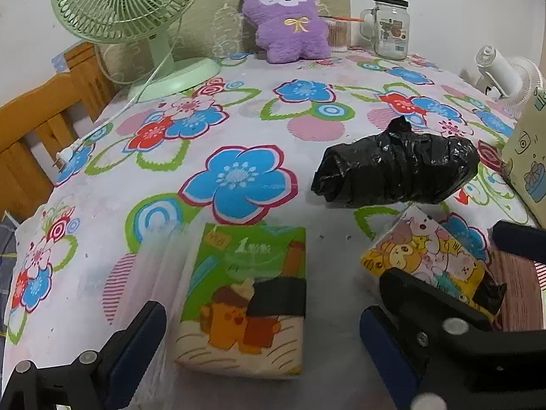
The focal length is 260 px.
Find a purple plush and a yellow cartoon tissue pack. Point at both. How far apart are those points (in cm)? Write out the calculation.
Purple plush: pixel (290, 28), depth ≈ 33.9 cm
Yellow cartoon tissue pack: pixel (243, 314), depth ≈ 10.2 cm
Gap across the image ≈ 38.4 cm
Depth gap = 33.9 − 10.2 = 23.7 cm
Straight-line distance = √(gap across the image² + depth gap²) = √(38.4² + 23.7²) = 45.1 cm
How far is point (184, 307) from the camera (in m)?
0.105
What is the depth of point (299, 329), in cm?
9.6
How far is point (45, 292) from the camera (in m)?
0.144
